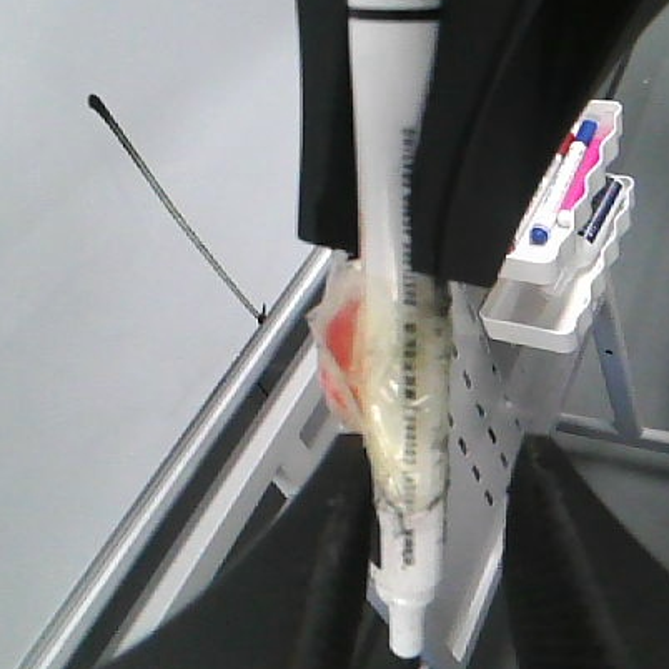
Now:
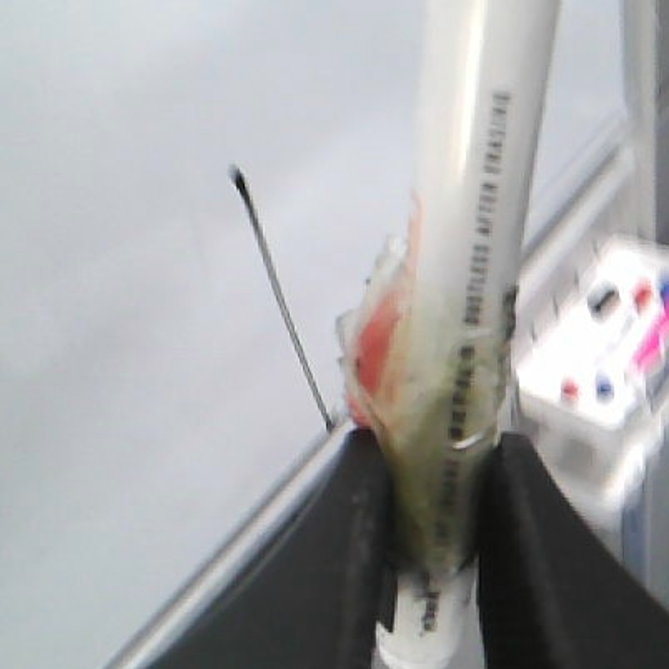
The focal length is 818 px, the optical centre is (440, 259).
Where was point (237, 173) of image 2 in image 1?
[92, 98]
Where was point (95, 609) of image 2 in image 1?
[67, 529]
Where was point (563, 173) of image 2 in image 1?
hidden
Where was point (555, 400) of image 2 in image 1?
hidden
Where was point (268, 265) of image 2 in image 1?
[153, 180]
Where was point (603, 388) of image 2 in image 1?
[536, 232]
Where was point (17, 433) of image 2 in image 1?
out of view
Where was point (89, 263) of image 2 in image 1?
out of view
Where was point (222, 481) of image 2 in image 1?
[164, 393]
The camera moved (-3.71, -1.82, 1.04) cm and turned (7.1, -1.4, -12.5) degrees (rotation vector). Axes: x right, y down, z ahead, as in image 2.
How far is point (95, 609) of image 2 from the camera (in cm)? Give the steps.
Match in image 1: (67, 529)
Lens distortion: small
Without the rotation = (67, 529) rotated by (-7.1, 1.4, 12.5) degrees = (13, 552)
Disparity in x = 13 - 95 = -82 px
Pixels from centre = 13 - 440 = -427 px
Depth = (focal length * move right - pixels from centre * move ahead) / disparity = (818 * (-3.71) - (-427) * 1.04) / (-82) = (-3034.78 - (-444.08)) / (-82) = -2590.7 / (-82) = 31.6 cm
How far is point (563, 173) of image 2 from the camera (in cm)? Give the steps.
Match in image 1: hidden, so can't triangulate
Depth by eye ~ 61.8 cm
